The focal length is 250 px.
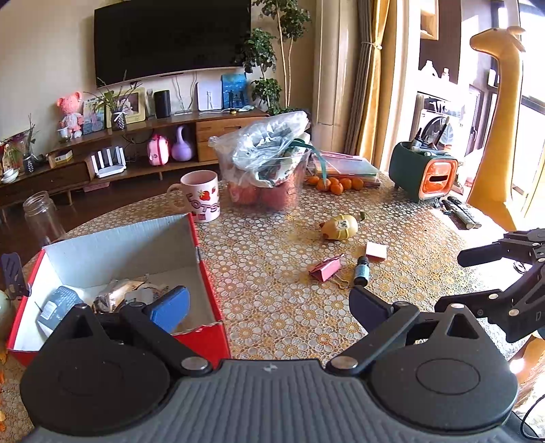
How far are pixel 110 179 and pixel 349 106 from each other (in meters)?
1.821

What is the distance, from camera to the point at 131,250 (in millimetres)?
369

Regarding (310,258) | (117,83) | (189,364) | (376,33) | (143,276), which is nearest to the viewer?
(189,364)

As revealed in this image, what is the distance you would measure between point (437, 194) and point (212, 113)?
1.560 meters

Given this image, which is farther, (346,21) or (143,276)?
(346,21)

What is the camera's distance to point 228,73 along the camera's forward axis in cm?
169.9

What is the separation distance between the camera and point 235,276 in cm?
41.7

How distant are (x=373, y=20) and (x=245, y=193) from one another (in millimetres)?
1629

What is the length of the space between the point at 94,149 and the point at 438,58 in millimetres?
3037

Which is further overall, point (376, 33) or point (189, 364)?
point (376, 33)

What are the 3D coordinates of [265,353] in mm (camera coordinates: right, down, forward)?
(-6, 163, 302)

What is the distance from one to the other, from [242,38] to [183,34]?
437 mm

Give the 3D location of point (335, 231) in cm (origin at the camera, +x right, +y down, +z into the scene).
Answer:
(12.4, 0.8, 47.3)

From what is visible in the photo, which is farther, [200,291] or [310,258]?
[310,258]

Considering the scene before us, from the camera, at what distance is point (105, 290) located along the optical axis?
324 mm

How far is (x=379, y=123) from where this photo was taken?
1.642m

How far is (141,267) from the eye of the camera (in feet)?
1.285

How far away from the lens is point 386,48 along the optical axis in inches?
51.81

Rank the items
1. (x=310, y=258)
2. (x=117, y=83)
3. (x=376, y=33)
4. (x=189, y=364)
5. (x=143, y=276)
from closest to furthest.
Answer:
(x=189, y=364), (x=143, y=276), (x=310, y=258), (x=376, y=33), (x=117, y=83)

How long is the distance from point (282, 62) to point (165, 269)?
5.796 feet

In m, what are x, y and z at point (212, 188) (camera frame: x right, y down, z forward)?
(-0.118, -0.080, 0.513)

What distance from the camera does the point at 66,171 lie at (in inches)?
54.24

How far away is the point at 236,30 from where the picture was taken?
1.445 metres
